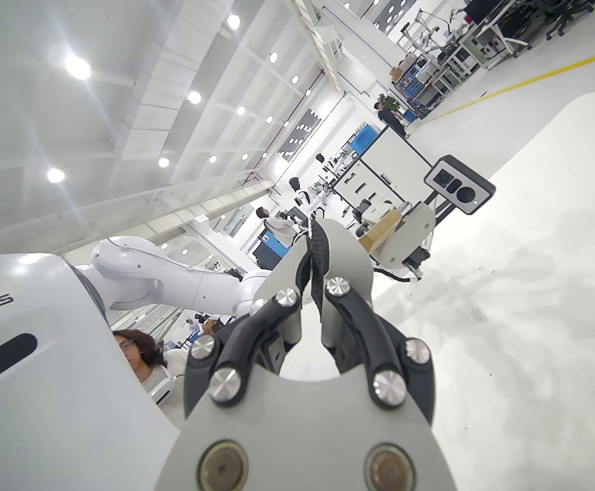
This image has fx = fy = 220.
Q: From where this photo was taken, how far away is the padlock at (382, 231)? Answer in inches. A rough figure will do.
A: Its depth is about 6 in.
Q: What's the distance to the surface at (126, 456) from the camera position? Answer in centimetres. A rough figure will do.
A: Maybe 22 cm.
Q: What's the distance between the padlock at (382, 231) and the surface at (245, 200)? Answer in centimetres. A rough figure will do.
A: They're about 588 cm apart.
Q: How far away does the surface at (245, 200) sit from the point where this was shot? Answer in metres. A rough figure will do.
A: Its depth is about 5.77 m.
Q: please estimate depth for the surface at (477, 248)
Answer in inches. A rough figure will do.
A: Estimated at 14 in.
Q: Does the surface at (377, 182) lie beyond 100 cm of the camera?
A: Yep.
